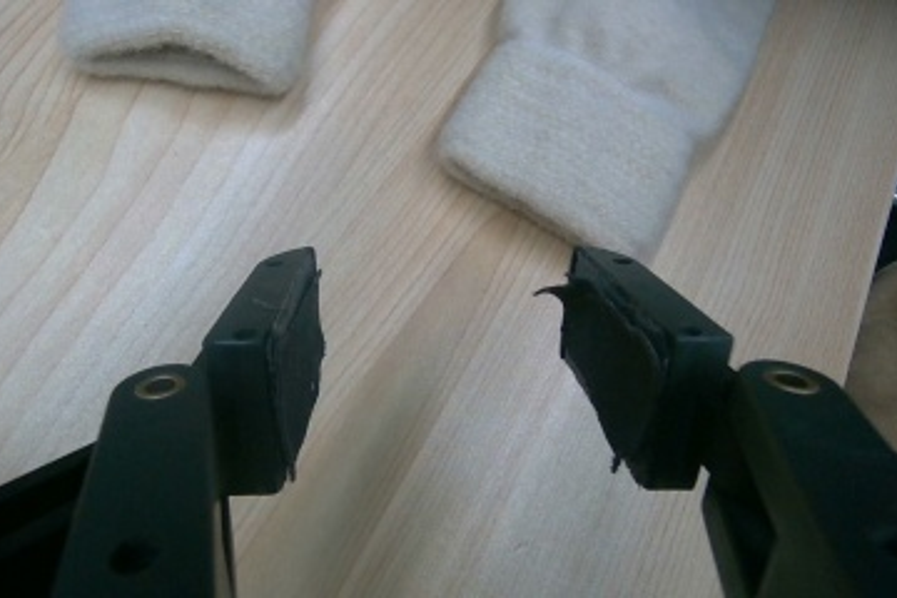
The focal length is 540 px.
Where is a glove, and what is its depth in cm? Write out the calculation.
Location: (609, 83)
Opposite edges: (501, 38), (705, 137)
Span in pixels = sqrt((705 - 501)^2 + (137 - 38)^2) = 227 px
Physical span: about 7.6 cm
Depth = focal length * physical span / span in pixels = 540 * 7.6 / 227 = 18.1 cm
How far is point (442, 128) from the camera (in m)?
0.171
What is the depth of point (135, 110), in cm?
17.1
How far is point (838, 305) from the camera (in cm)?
18.2
